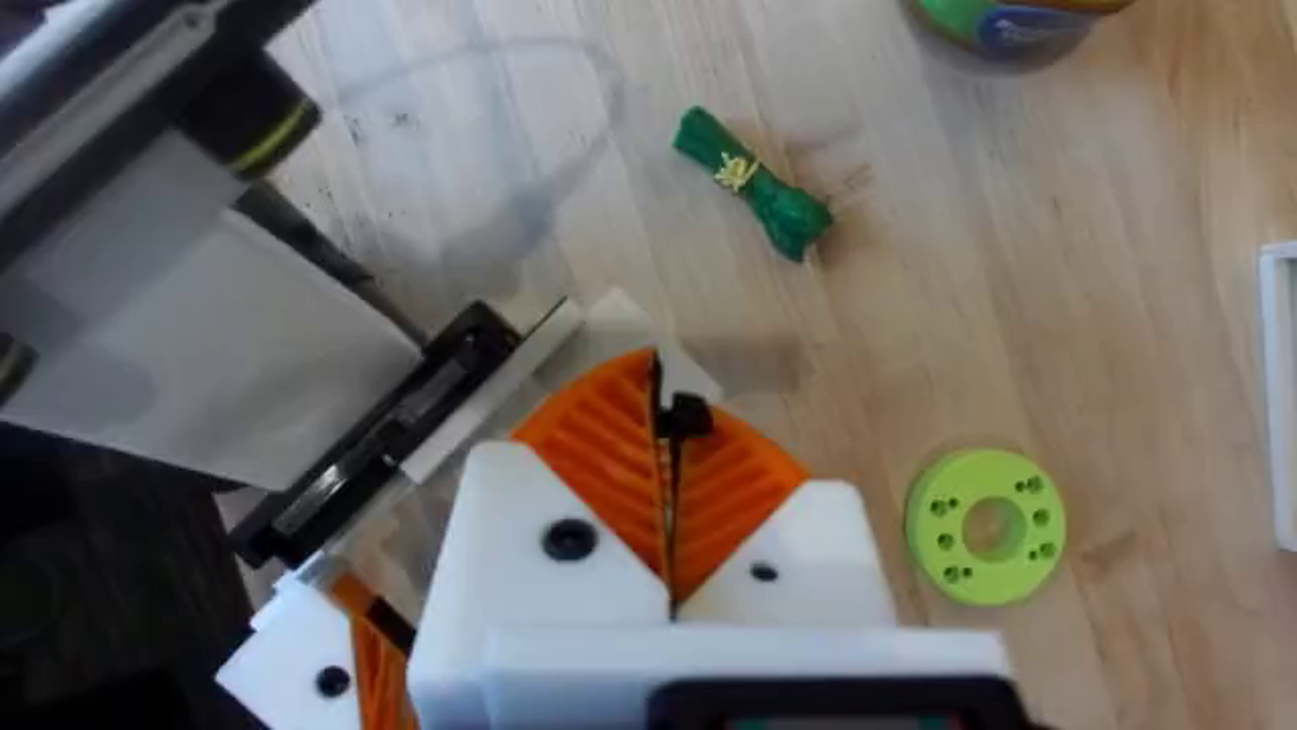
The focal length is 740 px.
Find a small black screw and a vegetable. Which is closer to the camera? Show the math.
Small black screw: pixel (681, 422), depth ≈ 17.9 cm
Vegetable: pixel (750, 181), depth ≈ 40.2 cm
Compare the depths: 17.9 < 40.2
Answer: small black screw
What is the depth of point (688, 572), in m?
0.147
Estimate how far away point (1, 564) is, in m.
1.108
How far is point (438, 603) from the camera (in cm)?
12.9
